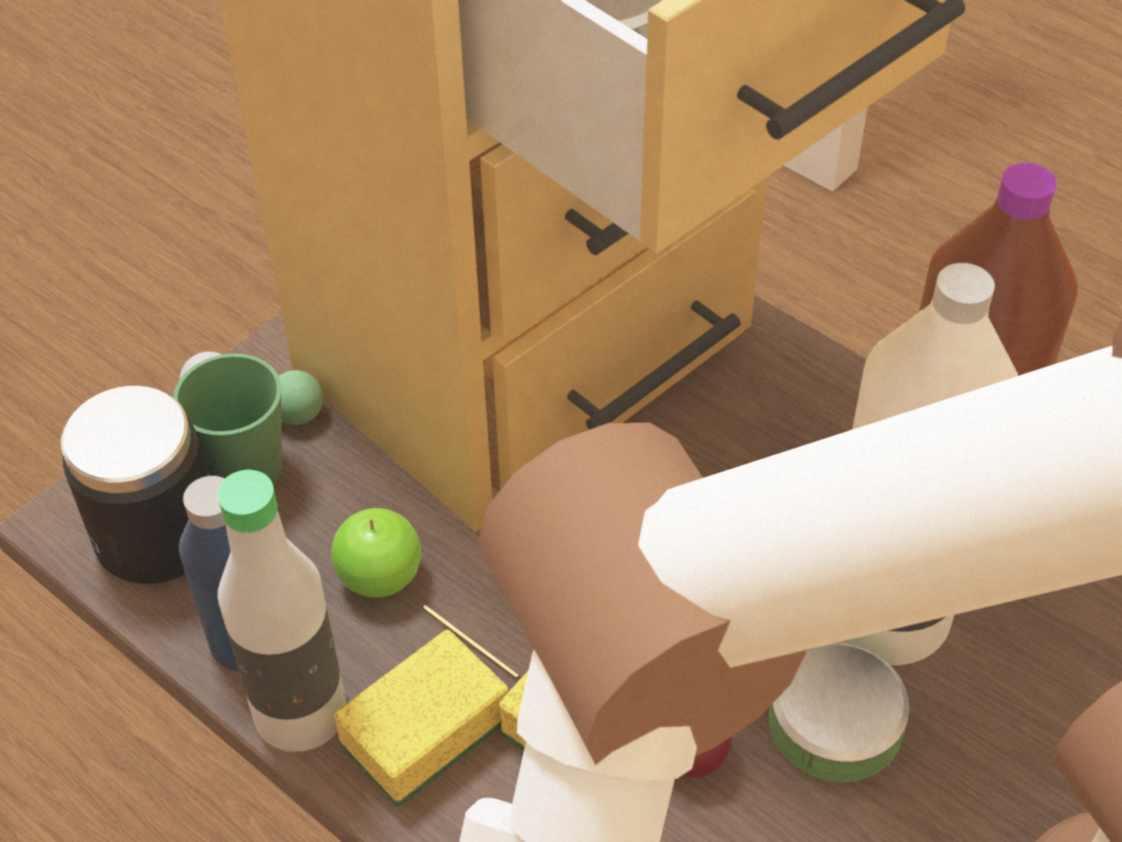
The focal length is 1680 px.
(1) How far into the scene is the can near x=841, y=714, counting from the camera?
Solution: Approximately 1043 millimeters.
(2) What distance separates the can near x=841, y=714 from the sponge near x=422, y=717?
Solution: Approximately 259 millimeters.
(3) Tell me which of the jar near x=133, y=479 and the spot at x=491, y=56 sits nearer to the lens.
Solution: The spot at x=491, y=56, it seems.
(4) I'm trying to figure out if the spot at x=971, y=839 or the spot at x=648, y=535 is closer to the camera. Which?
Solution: The spot at x=648, y=535 is nearer the lens.
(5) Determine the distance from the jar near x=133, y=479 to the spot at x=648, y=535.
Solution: Just about 475 millimeters.
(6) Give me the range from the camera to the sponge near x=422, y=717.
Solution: Its depth is about 1039 millimeters.
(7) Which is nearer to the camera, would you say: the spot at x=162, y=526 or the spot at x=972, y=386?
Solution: Going with the spot at x=972, y=386.
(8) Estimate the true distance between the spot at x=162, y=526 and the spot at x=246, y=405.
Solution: My estimate is 134 millimeters.
